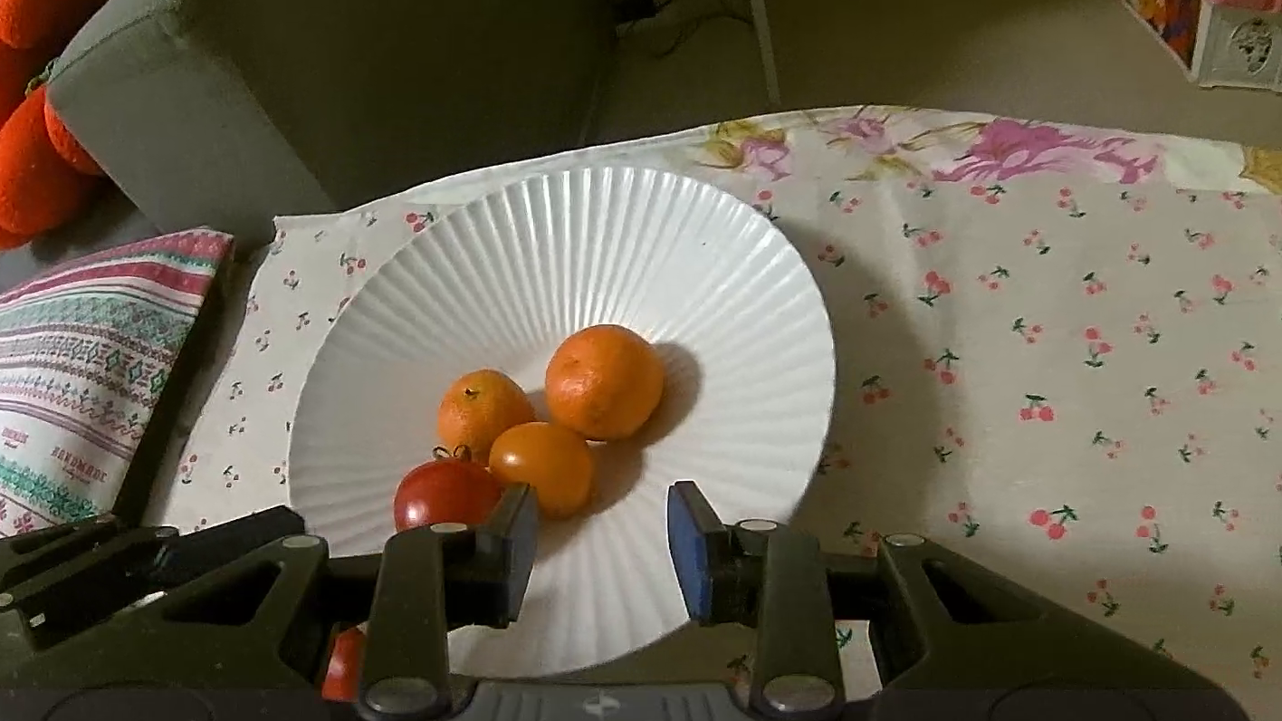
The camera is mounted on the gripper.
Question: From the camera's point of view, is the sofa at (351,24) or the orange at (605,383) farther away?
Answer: sofa

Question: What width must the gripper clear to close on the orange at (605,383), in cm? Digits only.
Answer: 4.1

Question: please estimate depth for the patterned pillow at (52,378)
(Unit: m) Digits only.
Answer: 0.320

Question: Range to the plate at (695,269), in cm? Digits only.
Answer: 26.1

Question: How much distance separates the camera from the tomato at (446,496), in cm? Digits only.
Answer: 21.1

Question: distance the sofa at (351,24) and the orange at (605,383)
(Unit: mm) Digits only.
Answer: 323

